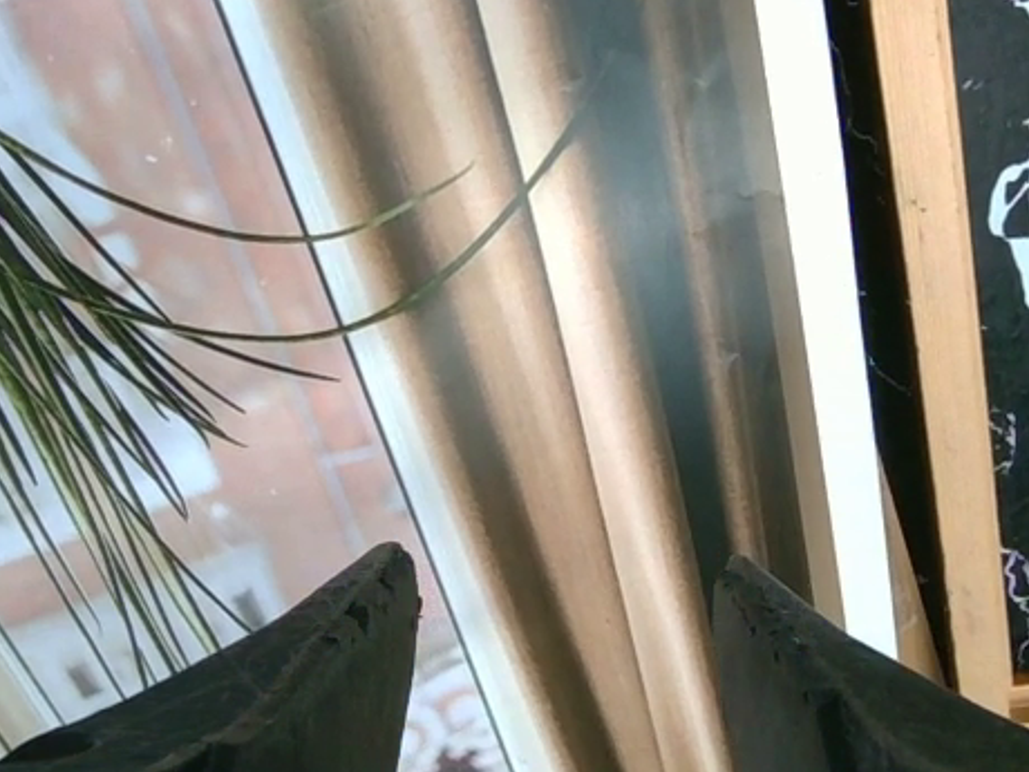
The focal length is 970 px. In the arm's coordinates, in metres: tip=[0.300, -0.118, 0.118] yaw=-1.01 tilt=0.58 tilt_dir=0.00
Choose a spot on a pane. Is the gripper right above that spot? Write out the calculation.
Pane: pixel (97, 66)
Where the gripper would land: (436, 377)
Error right in the image ≈ -0.064 m
Error up in the image ≈ 0.071 m
Image right, in the arm's axes = (cos(yaw), sin(yaw)) = (cos(-1.01), sin(-1.01)) = (0.532, -0.847)
Image up, in the arm's axes = (-sin(yaw), cos(yaw)) = (0.847, 0.532)
Move = error right × image right + error up × image up = -0.064 × (0.532, -0.847) + 0.071 × (0.847, 0.532) = (0.026, 0.092) m
Goal = tip + move = (0.300, -0.118) + (0.026, 0.092) = (0.326, -0.026) m
Length of the move = √(0.026² + 0.092²) = 0.096 m
Lined up (within 0.02 m)? 0.096 ≥ 0.02, so no
